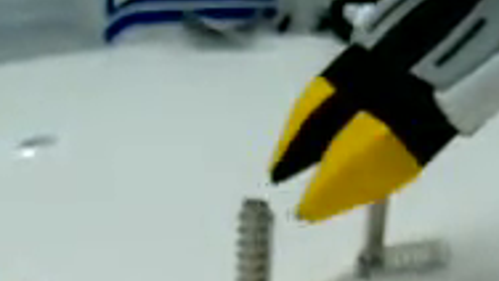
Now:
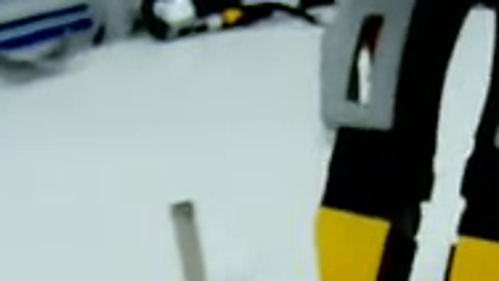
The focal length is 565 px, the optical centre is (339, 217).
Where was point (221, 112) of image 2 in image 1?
hidden
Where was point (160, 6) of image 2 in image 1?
[349, 10]
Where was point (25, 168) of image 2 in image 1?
[211, 118]
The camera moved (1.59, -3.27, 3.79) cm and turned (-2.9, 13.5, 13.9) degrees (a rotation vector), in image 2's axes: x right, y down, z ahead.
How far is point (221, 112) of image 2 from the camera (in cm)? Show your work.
Match in image 1: hidden, so can't triangulate
Estimated depth ≈ 59.5 cm
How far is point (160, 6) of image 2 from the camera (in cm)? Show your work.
Match in image 1: (349, 10)
Lens distortion: too large to triangulate
Estimated depth ≈ 119.8 cm
